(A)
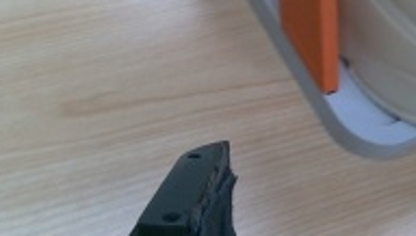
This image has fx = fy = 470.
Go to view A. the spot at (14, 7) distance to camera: 21.0 cm
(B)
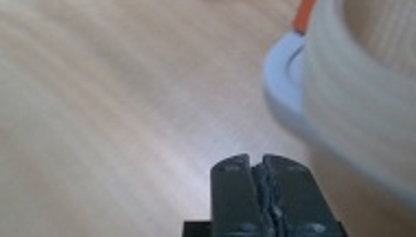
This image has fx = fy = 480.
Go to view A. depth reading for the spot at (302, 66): 19.6 cm
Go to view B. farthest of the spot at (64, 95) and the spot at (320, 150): the spot at (64, 95)
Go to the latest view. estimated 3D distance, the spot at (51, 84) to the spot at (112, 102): 3.4 cm
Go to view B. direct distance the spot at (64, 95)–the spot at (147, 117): 4.4 cm
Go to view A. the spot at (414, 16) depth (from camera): 15.6 cm
